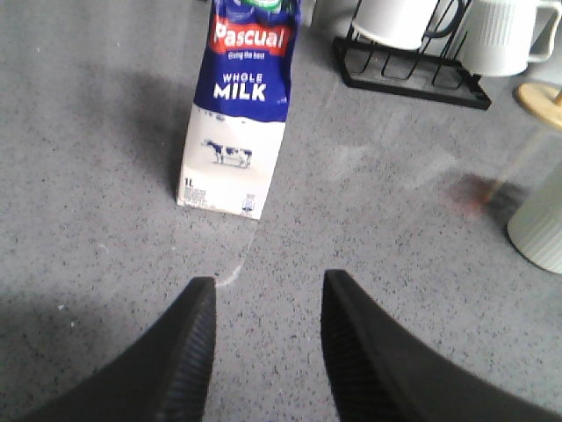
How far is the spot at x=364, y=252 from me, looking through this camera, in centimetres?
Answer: 38.4
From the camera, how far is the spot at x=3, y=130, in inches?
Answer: 15.2
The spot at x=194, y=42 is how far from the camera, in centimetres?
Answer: 59.3
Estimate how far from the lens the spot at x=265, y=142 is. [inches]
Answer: 12.6
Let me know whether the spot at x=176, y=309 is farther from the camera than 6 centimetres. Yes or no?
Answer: Yes
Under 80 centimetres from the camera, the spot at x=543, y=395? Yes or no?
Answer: Yes
